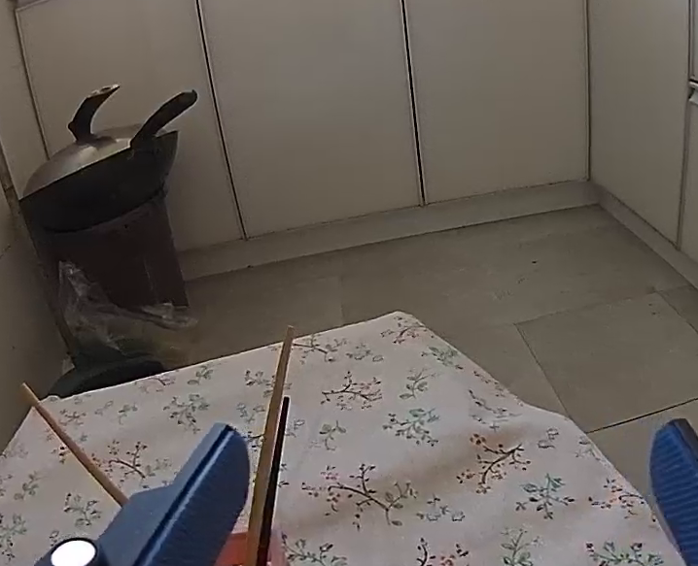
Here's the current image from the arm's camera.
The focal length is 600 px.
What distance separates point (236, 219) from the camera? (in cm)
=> 129.2 cm
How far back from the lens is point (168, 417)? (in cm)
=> 54.0 cm
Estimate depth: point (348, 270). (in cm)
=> 129.8 cm
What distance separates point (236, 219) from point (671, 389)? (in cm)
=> 92.9 cm
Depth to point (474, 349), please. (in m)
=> 0.994 m
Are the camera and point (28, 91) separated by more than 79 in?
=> no
